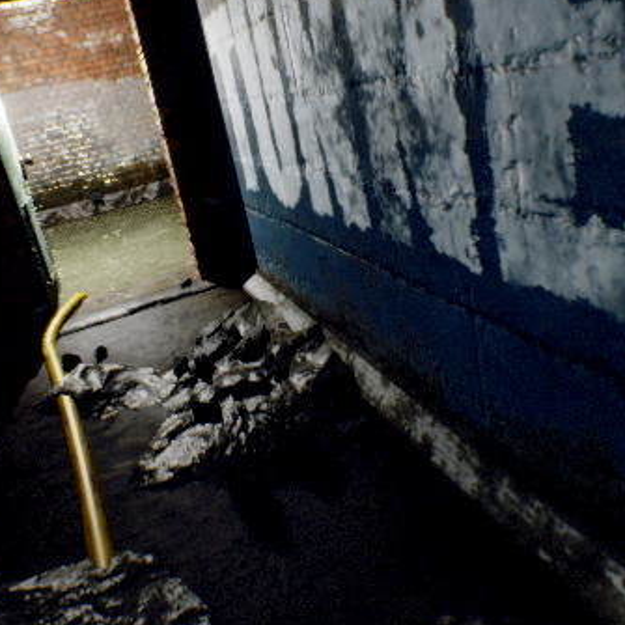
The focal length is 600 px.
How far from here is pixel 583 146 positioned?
1.15 meters

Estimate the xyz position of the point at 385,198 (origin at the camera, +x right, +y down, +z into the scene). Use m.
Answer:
(0.23, -0.38, 1.96)

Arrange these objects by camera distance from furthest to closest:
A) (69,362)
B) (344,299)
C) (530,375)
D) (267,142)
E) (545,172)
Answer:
(69,362), (267,142), (344,299), (530,375), (545,172)

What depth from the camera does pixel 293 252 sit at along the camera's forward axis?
3.09m

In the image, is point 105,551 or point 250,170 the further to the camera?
point 250,170

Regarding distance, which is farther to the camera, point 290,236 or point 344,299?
point 290,236

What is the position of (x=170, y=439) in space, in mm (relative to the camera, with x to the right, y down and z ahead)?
(-582, 501, 2461)

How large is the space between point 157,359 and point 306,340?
93 cm

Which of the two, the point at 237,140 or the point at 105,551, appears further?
the point at 237,140

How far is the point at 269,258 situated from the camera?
11.7 ft

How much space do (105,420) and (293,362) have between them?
3.01 feet

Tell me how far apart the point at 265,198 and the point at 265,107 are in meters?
0.60

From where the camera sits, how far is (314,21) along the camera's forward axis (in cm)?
199

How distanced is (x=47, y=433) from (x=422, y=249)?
1981 mm

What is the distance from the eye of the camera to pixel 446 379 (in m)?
1.99

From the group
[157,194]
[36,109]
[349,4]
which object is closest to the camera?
[349,4]

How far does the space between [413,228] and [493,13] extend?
73cm

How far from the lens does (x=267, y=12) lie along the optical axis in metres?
2.34

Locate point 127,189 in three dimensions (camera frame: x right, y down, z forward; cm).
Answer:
(-273, -183, 845)

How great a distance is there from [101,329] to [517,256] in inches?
124

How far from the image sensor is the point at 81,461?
2.40 metres

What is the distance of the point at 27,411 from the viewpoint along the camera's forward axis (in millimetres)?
3034

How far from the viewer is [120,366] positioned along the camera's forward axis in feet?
10.2
